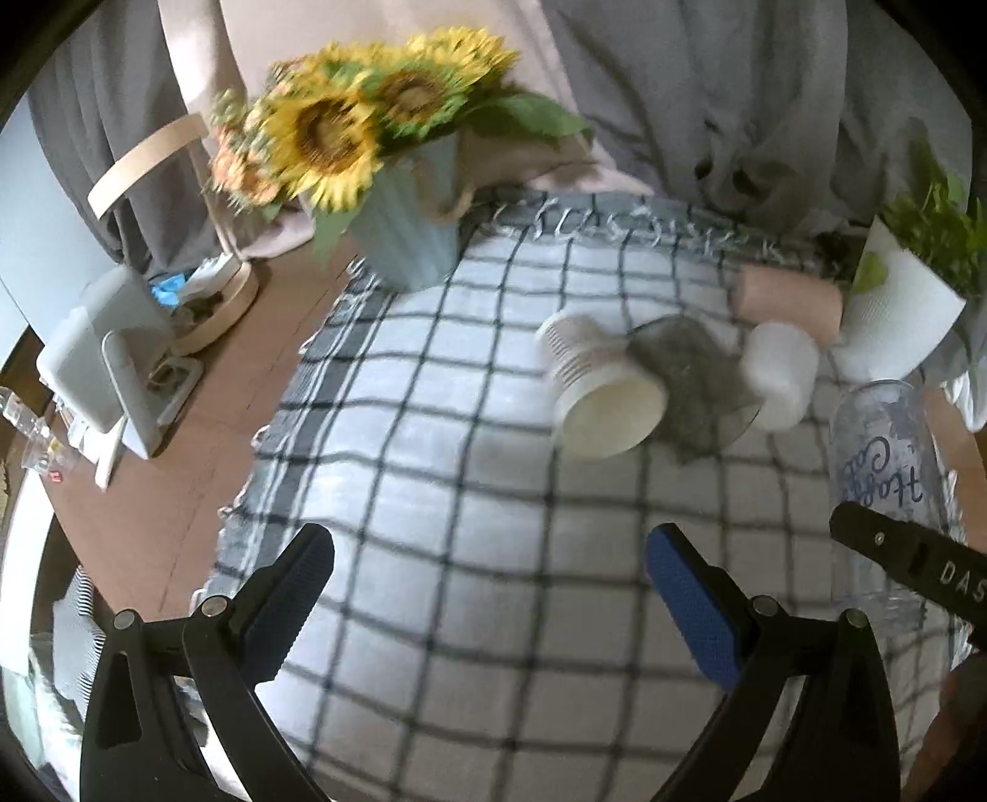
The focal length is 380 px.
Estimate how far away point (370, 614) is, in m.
0.205
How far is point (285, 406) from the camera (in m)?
0.309
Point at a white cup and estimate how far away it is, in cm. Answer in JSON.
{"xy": [608, 402], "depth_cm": 21.2}
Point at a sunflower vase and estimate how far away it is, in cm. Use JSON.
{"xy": [412, 252], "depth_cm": 33.8}
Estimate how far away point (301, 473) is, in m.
0.267
